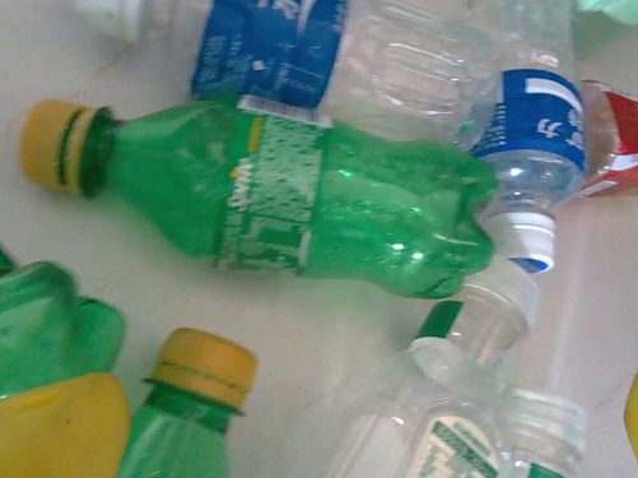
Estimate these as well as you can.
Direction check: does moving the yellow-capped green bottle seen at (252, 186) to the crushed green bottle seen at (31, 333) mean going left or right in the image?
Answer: left
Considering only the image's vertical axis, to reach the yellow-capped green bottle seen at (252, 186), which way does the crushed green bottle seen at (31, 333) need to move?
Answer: up
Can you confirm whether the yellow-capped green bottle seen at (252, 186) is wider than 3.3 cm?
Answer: yes
